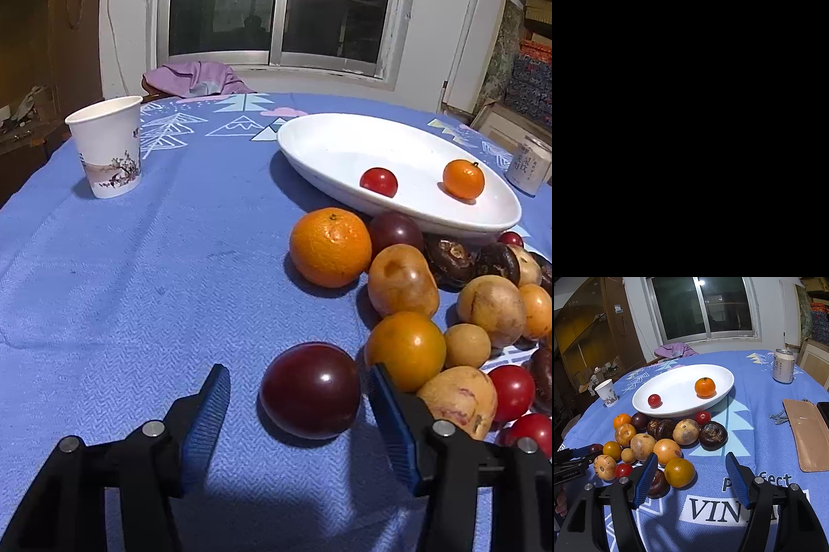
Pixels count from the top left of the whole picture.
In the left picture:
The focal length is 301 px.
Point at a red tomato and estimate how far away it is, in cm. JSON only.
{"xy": [378, 181], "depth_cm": 21.4}
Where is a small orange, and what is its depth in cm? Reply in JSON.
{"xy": [463, 179], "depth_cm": 24.9}
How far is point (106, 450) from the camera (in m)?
0.061
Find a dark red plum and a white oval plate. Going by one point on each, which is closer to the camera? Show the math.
Dark red plum: at (311, 390), depth ≈ 9.7 cm
White oval plate: at (337, 146), depth ≈ 31.6 cm
Depths: 9.7 < 31.6
Answer: dark red plum
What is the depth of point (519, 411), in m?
0.110
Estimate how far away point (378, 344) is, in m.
0.120
